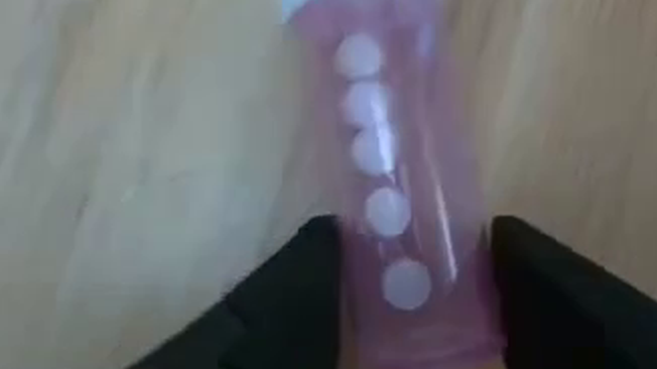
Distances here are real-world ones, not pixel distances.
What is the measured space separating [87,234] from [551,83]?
85mm

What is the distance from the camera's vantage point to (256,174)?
0.115 meters

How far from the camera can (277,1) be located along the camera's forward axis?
118 mm

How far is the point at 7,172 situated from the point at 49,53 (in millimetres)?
23

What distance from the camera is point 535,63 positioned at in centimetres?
11.4

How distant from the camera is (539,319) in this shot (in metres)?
0.083

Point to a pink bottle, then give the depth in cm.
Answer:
(391, 180), 9.7 cm

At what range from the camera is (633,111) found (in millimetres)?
111

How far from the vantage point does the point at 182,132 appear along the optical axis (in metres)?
0.117

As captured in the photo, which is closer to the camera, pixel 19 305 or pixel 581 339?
pixel 581 339

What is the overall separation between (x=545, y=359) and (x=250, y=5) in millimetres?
78

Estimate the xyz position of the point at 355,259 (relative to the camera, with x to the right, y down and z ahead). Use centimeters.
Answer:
(0.4, 1.1, 9.9)

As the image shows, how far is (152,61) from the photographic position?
0.119 metres

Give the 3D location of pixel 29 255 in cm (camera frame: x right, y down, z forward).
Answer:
(-5.2, 1.2, 11.6)

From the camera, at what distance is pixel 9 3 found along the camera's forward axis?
122 millimetres

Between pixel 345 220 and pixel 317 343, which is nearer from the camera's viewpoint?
pixel 317 343

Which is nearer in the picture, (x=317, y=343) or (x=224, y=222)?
(x=317, y=343)
